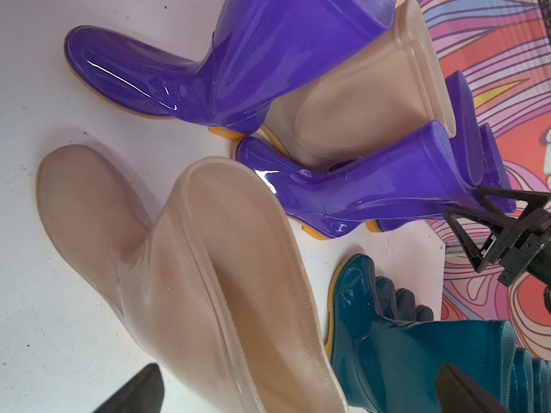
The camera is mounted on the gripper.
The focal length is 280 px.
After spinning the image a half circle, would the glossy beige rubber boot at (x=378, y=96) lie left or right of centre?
left

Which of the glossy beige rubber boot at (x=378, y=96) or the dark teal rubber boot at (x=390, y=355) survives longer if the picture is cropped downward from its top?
the dark teal rubber boot

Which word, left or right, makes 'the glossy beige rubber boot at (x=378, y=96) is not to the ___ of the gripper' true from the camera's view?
left

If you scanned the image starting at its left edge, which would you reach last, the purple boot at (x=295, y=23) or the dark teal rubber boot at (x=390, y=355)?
the dark teal rubber boot

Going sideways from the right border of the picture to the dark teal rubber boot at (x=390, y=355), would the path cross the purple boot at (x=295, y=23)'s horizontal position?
no

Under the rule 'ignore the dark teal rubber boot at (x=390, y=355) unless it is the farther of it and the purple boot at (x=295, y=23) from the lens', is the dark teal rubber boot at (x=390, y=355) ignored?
no

